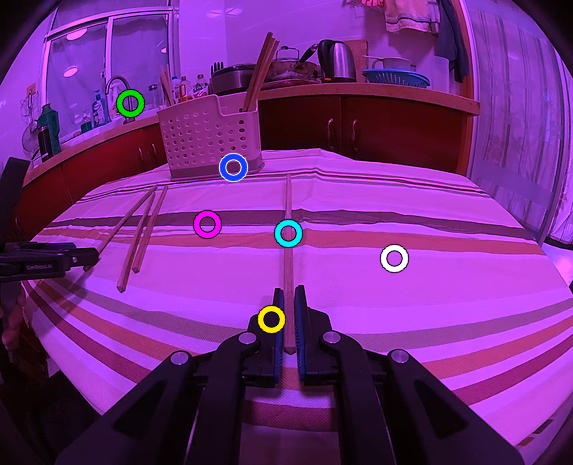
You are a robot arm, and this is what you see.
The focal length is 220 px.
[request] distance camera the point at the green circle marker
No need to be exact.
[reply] 0.88 m
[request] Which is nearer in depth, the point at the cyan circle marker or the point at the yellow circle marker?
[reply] the point at the yellow circle marker
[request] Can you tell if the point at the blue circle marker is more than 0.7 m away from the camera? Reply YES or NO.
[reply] NO
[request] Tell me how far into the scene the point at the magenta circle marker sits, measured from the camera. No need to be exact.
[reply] 0.22 m
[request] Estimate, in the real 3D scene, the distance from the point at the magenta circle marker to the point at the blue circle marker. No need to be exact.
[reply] 0.17 m
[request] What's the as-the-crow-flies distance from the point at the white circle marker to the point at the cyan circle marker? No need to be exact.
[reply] 0.09 m
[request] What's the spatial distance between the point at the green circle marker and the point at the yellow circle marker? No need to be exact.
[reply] 1.52 m
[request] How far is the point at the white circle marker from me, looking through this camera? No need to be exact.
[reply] 0.16 m
